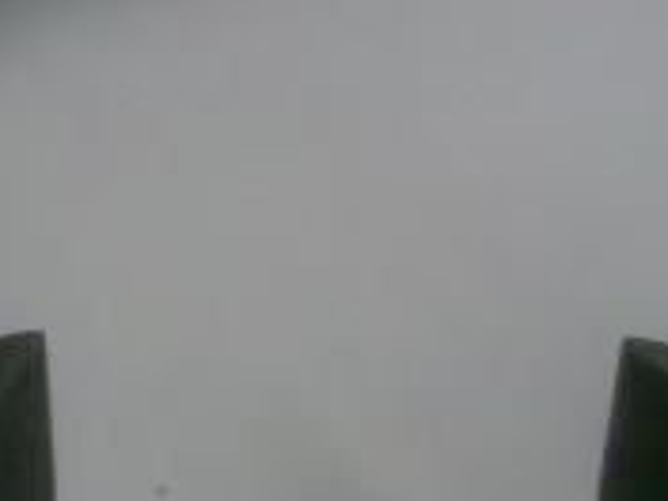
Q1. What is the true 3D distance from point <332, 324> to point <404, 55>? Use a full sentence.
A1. The segment joining point <332, 324> and point <404, 55> has a length of 14 cm.

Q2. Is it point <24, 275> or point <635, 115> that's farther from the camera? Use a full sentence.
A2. Comparing how far point <24, 275> and point <635, 115> are from the camera, the farther is point <635, 115>.

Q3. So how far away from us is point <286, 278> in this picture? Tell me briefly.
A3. Judging by eye, point <286, 278> is 25 cm from the camera.

